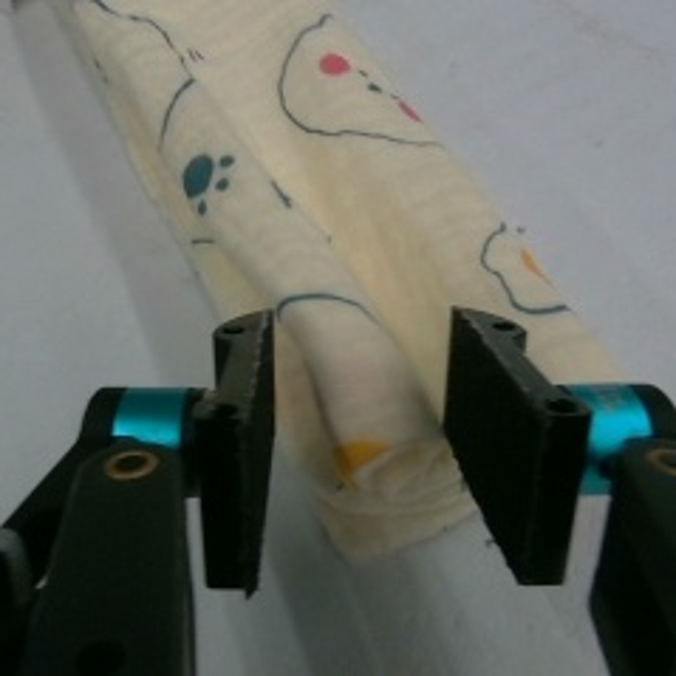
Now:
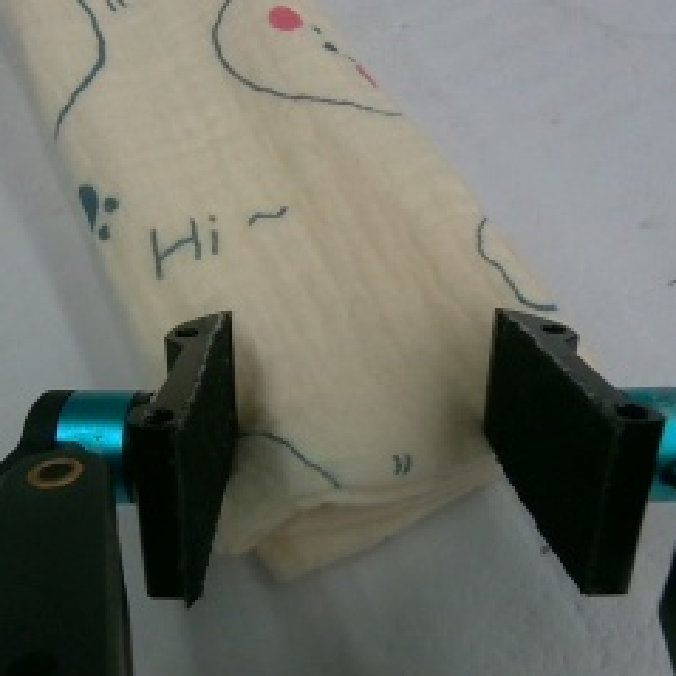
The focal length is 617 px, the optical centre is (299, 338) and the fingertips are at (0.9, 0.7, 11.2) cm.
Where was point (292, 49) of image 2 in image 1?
[338, 91]
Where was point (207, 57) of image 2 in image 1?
[274, 109]
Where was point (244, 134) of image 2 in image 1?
[298, 172]
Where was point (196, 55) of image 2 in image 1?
[265, 107]
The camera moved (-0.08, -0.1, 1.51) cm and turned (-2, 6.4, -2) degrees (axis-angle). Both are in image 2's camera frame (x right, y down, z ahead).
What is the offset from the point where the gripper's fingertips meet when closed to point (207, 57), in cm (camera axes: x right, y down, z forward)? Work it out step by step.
Same point in image 1: (274, 109)
Lens distortion: small
Corrected for the turn = (274, 109) rotated by (2, -6.4, 2) degrees = (212, 80)
Shift in y = 80 − 57 = 23 px
Pixels from centre = 80 − 338 = -258 px
Depth = (focal length × move down − pixels from centre × move ahead) ÷ shift = (617 × (-0.1) − (-258) × 1.51) ÷ 23 = (-61.7 − (-389.58)) ÷ 23 = 327.88 ÷ 23 = 14.3 cm
Right of the camera = (x − centre x) × depth ÷ focal length = (207 − 299) × 14.3 ÷ 617 = -2.1 cm
Down from the camera = (y − centre y) × depth ÷ focal length = (57 − 338) × 14.3 ÷ 617 = -6.5 cm
Offset = (right, down, depth) − fingertips = (-2.1, -6.5, 14.3) − (0.9, 0.7, 11.2) = (-3.0, -7.2, 3.1) cm
Between the fingers? no
